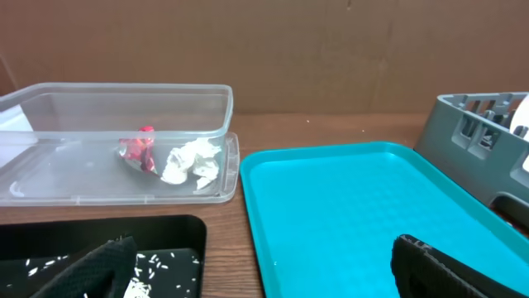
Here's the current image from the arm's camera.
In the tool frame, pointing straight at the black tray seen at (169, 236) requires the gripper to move down.
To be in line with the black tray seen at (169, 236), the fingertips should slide 9.9 centimetres left.
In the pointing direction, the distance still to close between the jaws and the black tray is 14.1 centimetres.
